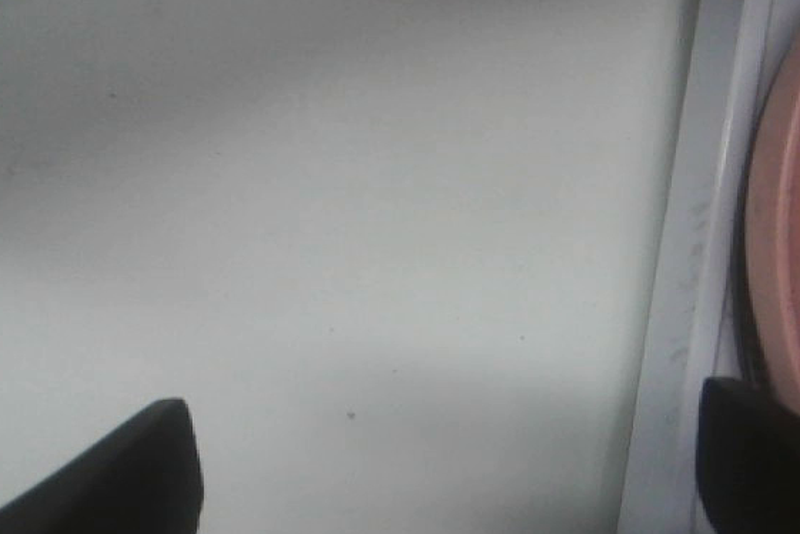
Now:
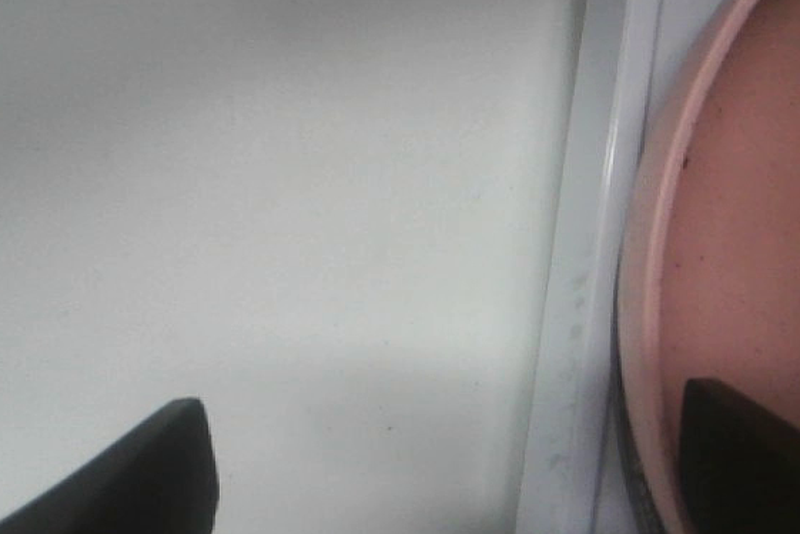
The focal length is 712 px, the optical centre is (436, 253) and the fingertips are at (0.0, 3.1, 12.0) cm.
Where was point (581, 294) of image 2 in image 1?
[702, 218]
